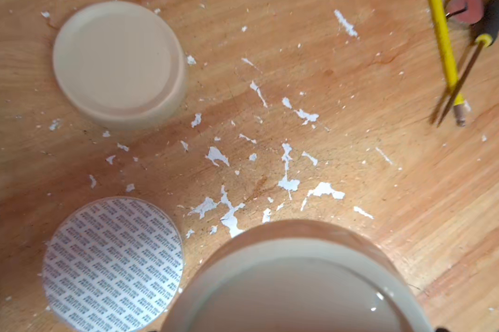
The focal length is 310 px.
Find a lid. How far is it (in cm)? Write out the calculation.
Position in the image: (119, 62)
Edge pixels: (119, 1), (119, 126)
Span in pixels = 126 − 1 = 125 px
Actual span ≈ 8.3 cm
Depth = focal length × actual span ÷ span in pixels = 310 × 8.3 ÷ 125 = 20.6 cm
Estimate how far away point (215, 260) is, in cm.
8.1
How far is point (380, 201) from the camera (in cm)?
27.2
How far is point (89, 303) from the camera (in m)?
0.202
